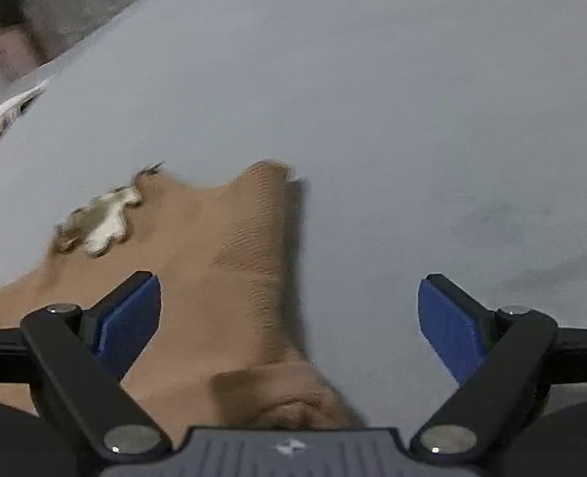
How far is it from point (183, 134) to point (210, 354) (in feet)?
0.85

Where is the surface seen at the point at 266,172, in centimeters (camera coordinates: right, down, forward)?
(-1.2, -3.0, 24.7)

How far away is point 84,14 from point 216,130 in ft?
7.69

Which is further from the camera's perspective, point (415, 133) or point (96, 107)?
point (96, 107)

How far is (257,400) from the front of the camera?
0.514 ft

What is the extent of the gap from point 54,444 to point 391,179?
18.9cm

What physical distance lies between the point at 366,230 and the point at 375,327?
4.8 centimetres

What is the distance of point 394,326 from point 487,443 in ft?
0.38

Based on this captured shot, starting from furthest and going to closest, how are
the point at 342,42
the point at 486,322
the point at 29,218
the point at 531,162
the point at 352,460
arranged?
the point at 29,218 > the point at 342,42 > the point at 531,162 > the point at 486,322 > the point at 352,460

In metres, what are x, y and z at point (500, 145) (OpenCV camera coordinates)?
(0.081, -0.035, 0.198)

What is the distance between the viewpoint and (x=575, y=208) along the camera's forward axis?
6.22 inches

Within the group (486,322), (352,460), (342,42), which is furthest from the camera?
(342,42)

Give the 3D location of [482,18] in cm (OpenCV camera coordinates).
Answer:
(10.6, -11.9, 26.8)

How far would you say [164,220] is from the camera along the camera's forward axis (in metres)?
0.30

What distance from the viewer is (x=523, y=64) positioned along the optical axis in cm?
22.1

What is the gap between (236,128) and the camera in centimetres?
35.4

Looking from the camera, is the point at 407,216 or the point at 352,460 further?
the point at 407,216

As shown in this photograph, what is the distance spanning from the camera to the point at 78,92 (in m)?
0.82

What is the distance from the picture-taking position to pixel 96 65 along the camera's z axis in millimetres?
914

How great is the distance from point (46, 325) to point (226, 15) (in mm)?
585

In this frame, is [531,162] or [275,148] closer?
[531,162]

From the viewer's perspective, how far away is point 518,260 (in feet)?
0.53

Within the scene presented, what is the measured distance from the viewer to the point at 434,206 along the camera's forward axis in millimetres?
199
